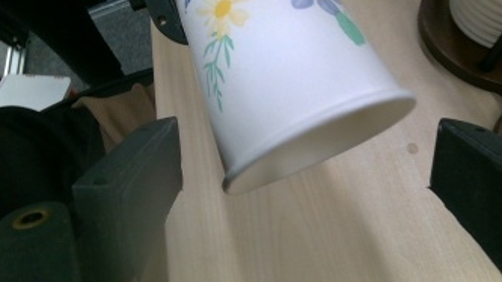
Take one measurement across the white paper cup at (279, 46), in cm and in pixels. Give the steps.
True size ≈ 4.8 cm
Opposite edges: (196, 68), (355, 27)
Size in pixels = √((355 − 196)² + (68 − 27)²) = 164 px
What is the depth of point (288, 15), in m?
0.087
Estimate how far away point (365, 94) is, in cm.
7.7
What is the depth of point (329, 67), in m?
0.079
